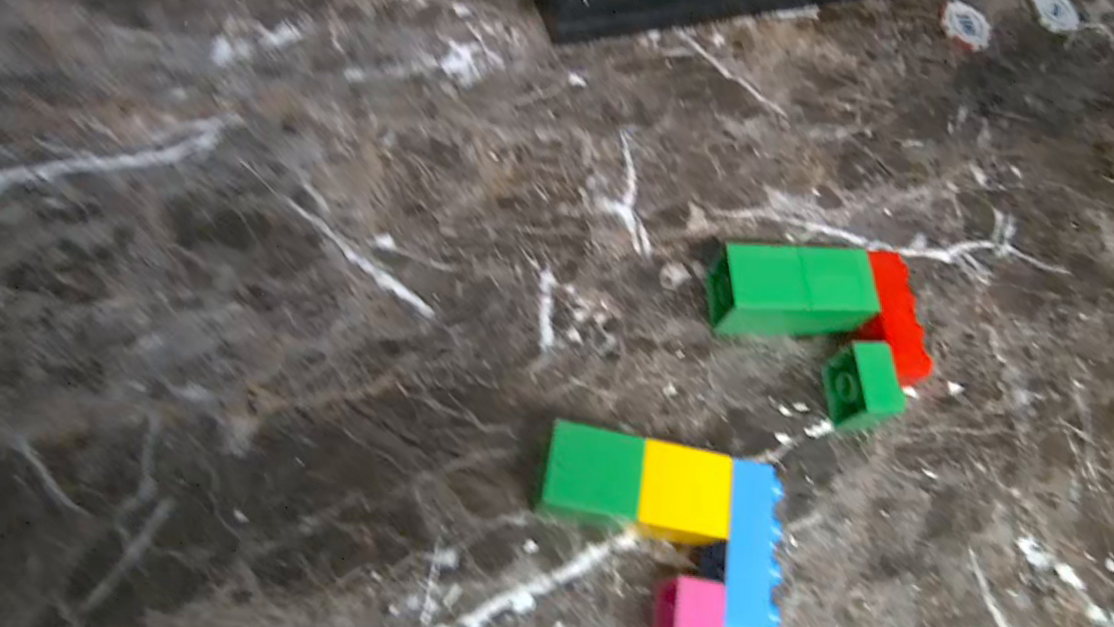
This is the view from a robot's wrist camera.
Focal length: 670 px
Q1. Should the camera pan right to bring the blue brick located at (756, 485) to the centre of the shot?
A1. Yes

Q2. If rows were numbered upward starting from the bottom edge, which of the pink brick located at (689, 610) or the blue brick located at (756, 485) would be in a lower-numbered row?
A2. The pink brick

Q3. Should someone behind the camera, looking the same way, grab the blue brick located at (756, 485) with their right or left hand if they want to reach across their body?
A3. Left

